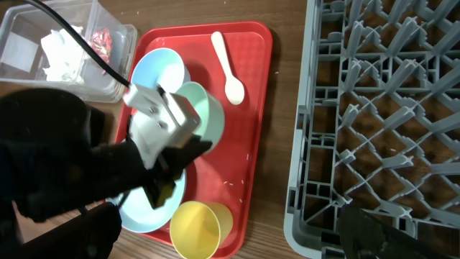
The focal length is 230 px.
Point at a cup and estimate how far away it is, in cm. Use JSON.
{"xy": [202, 220], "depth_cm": 36.7}
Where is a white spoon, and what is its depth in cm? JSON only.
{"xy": [233, 85], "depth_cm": 41.4}
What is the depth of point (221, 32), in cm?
44.7
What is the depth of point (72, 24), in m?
0.574
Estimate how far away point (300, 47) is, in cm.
39.5
